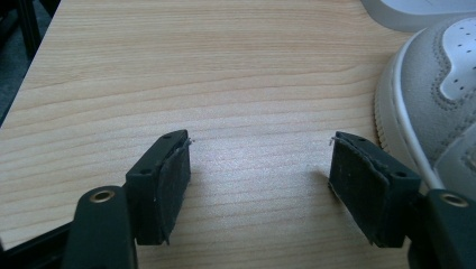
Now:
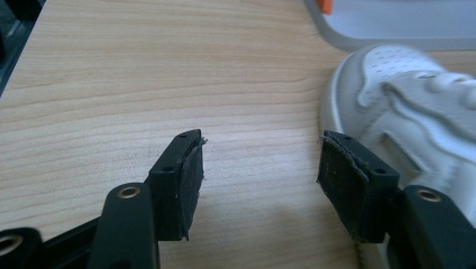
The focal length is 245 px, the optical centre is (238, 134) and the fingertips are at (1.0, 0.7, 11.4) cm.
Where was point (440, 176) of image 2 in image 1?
out of view
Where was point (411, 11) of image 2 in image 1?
out of view
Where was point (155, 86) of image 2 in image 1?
[177, 82]
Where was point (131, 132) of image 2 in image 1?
[150, 136]
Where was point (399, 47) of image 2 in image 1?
out of view
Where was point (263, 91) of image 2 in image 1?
[302, 84]
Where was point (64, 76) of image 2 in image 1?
[79, 73]
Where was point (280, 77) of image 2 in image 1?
[322, 67]
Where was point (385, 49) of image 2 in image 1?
[472, 23]
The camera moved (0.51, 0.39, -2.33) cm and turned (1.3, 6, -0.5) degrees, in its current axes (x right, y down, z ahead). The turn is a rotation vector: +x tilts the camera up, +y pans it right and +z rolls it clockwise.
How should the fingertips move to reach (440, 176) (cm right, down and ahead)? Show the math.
Same point in image 1: out of view, so can't triangulate
Depth by eye ≈ 7.8 cm
Right of the camera = (x − centre x) × depth ÷ focal length = (440 − 238) × 7.8 ÷ 245 = 6.4 cm
Down from the camera = (y − centre y) × depth ÷ focal length = (176 − 134) × 7.8 ÷ 245 = 1.3 cm
From the fingertips = (right, down, depth) − fingertips = (6.4, 1.3, 7.8) − (1.0, 0.7, 11.4) = (5.4, 0.6, -3.6) cm
Would closing now pinch that exact spot? no
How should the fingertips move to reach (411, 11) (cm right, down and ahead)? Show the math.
Same point in image 1: out of view, so can't triangulate
Depth by eye ≈ 21.8 cm
Right of the camera ≈ 15.6 cm
Down from the camera ≈ -11.1 cm
From the fingertips = (right, down, depth) − fingertips = (15.6, -11.1, 21.8) − (1.0, 0.7, 11.4) = (14.6, -11.8, 10.4) cm
Would closing now pinch that exact spot? no
